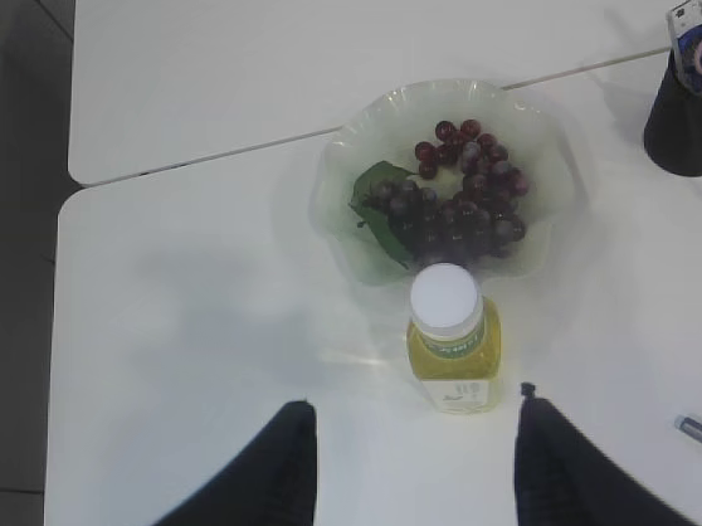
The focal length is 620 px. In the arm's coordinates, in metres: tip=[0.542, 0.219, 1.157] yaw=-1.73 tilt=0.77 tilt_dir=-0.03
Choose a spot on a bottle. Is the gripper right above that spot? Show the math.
Bottle: at (454, 327)
Spot straight below the gripper: (473, 516)
Error right in the picture ≈ -0.001 m
Error up in the picture ≈ 0.088 m
Picture right, in the arm's axes = (cos(yaw), sin(yaw)) = (cos(-1.73), sin(-1.73)) = (-0.159, -0.987)
Picture up, in the arm's axes = (-sin(yaw), cos(yaw)) = (0.987, -0.159)
Move = error right × picture right + error up × picture up = -0.001 × (-0.159, -0.987) + 0.088 × (0.987, -0.159) = (0.087, -0.013) m
Target = tip + move = (0.542, 0.219) + (0.087, -0.013) = (0.629, 0.206) m
Distance to move = √(0.087² + (-0.013)²) = 0.088 m
Lined up (within 0.02 m)? 0.088 ≥ 0.02, so no
